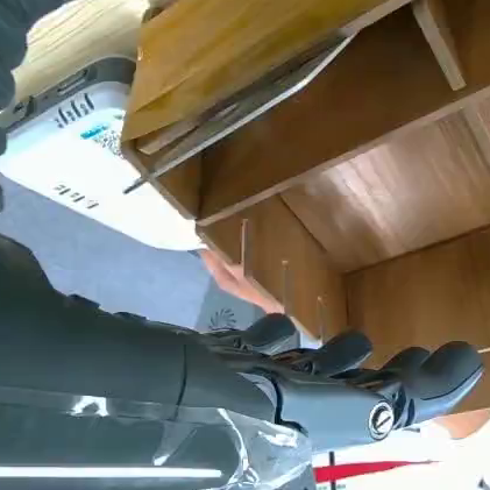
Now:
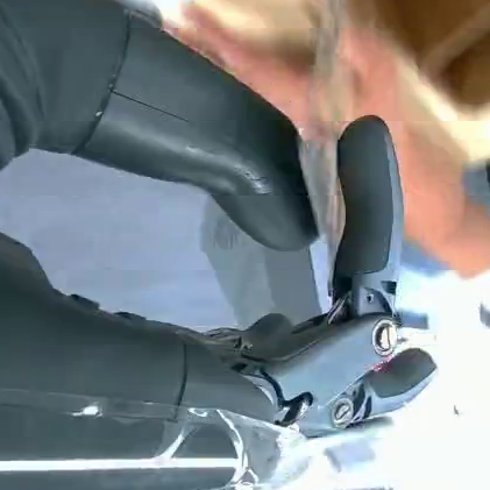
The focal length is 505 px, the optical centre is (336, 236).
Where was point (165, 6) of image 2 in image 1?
[192, 243]
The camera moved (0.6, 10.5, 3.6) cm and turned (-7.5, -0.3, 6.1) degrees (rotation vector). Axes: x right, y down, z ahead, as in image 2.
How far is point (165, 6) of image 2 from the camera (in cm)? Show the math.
In image 1: (192, 243)
Lens distortion: small
With the camera's turn undone = (192, 243) rotated by (7.5, 0.3, -6.1) degrees = (192, 192)
Shift in y = 192 - 6 = 186 px
Pixels from centre = 192 - 236 = -44 px
Depth = (focal length × move down - pixels from centre × move ahead) / shift = (505 × 10.5 - (-44) × 3.6) / 186 = (5302.5 - (-158.4)) / 186 = 5460.9 / 186 = 29.4 cm
